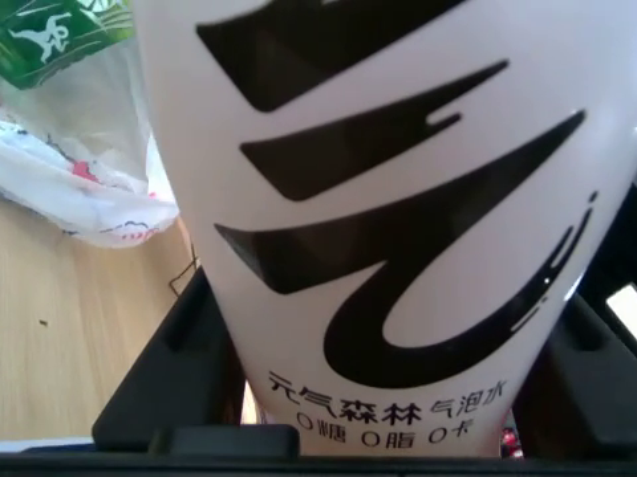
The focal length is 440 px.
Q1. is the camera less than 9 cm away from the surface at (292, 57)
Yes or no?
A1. yes

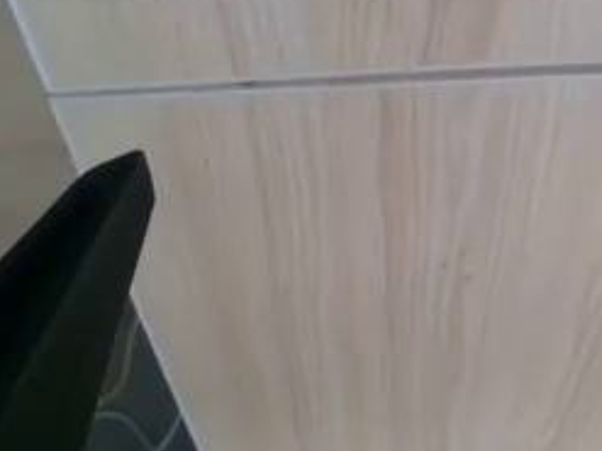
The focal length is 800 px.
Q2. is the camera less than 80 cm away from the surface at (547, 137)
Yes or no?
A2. yes

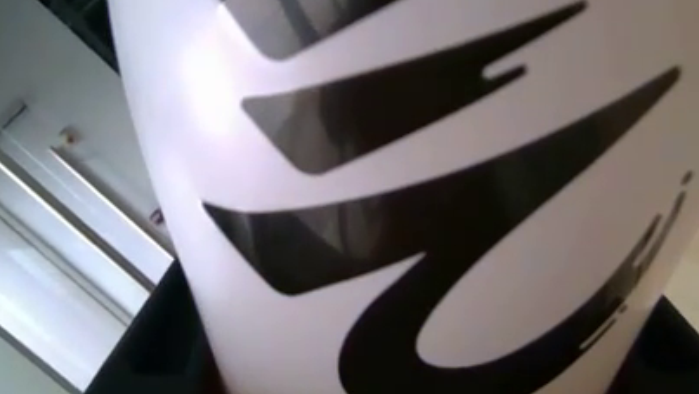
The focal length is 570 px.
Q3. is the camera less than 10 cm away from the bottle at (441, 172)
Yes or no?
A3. yes

